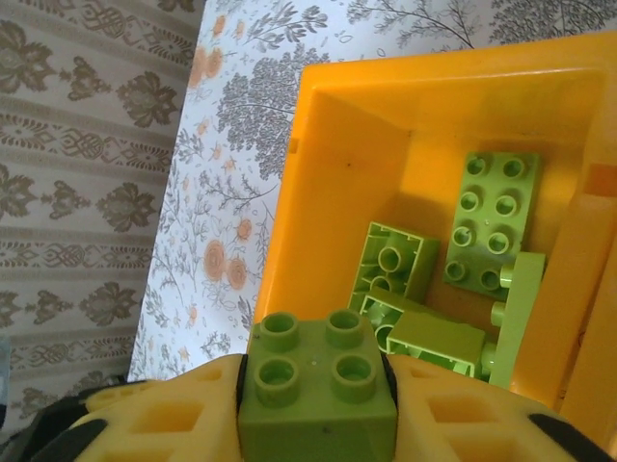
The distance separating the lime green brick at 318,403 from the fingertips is 0.019 m.
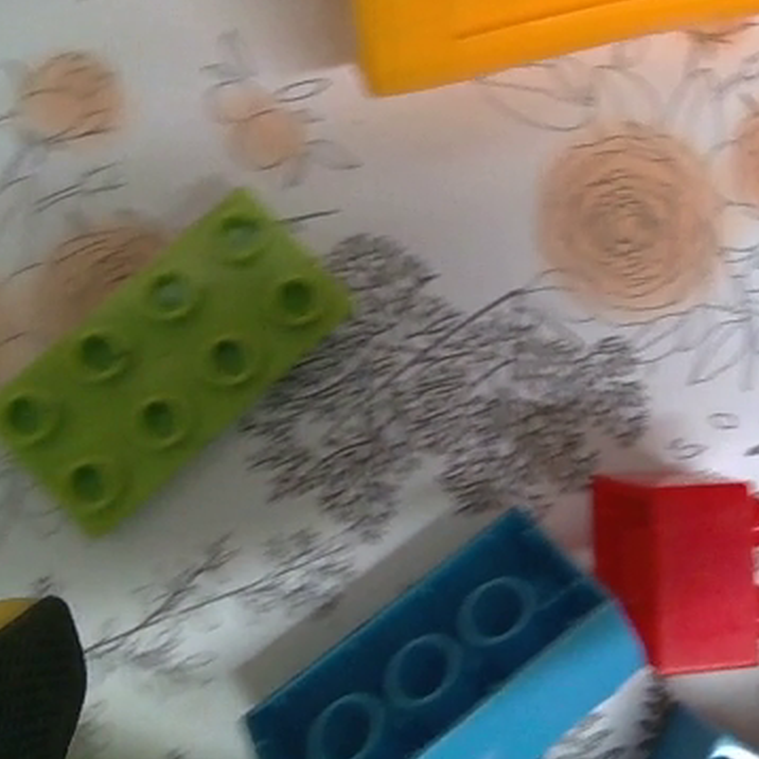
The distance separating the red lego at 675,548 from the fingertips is 0.059 m.
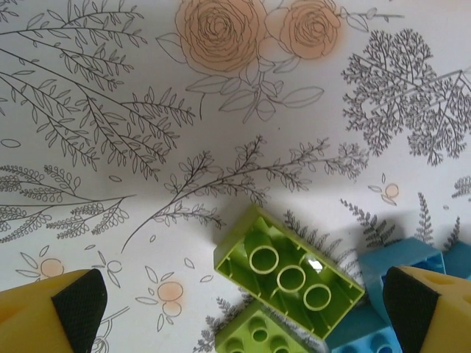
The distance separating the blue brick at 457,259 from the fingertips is 0.129 m.
